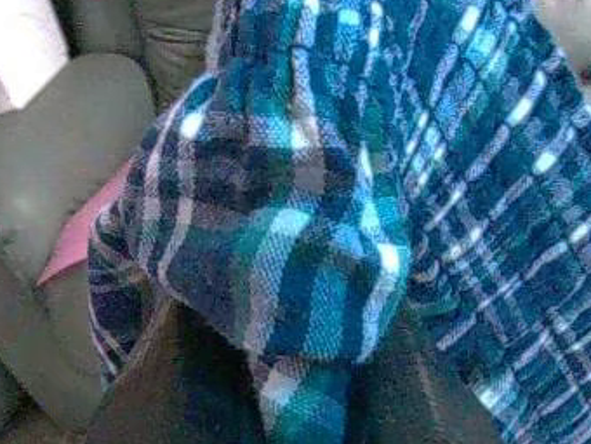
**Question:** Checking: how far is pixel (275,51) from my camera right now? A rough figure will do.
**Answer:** 3 inches.

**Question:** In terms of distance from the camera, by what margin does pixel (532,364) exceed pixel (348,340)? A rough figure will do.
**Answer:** 4 inches.

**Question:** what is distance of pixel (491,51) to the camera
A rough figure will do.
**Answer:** 5 inches.

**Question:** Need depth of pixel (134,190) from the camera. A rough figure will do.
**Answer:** 3 inches.

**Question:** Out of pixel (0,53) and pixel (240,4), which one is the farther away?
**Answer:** Pixel (0,53).

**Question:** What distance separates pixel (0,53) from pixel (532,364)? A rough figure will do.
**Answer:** 41 inches.

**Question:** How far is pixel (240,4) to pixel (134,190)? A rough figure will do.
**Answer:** 1 inch.

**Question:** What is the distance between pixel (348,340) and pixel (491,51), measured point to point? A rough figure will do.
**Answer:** 3 inches.

